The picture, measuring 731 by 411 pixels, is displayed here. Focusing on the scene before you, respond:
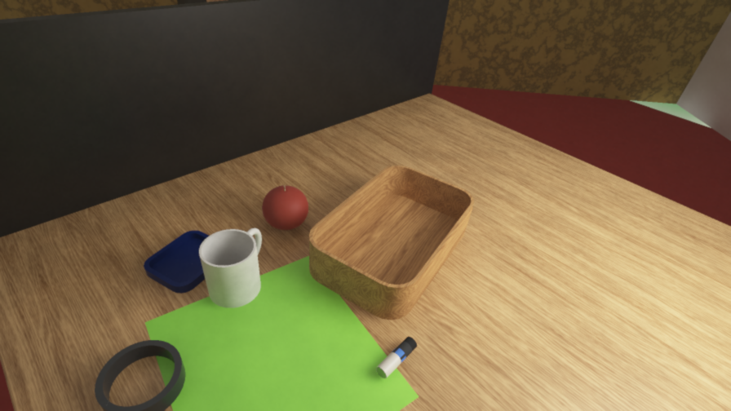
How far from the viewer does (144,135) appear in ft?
2.417

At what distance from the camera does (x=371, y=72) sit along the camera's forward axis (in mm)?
1065

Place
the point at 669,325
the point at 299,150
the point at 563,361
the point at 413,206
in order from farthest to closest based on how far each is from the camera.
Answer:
the point at 299,150
the point at 413,206
the point at 669,325
the point at 563,361

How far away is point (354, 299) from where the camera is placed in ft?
1.982

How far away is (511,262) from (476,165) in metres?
0.325

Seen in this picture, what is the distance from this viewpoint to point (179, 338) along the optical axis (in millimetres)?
541

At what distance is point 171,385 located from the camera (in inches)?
18.34

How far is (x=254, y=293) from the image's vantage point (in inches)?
23.53

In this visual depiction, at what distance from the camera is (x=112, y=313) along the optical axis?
22.14 inches

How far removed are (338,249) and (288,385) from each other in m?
0.247

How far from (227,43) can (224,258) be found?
0.414m

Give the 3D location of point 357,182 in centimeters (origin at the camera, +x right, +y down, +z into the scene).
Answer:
(-1.7, -5.0, 86.7)

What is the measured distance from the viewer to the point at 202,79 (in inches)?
29.90

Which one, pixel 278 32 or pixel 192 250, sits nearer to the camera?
pixel 192 250

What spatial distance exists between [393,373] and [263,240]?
320mm

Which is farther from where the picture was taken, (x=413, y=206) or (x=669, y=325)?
(x=413, y=206)

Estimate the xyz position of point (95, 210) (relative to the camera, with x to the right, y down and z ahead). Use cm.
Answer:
(-49.0, 1.0, 72.7)

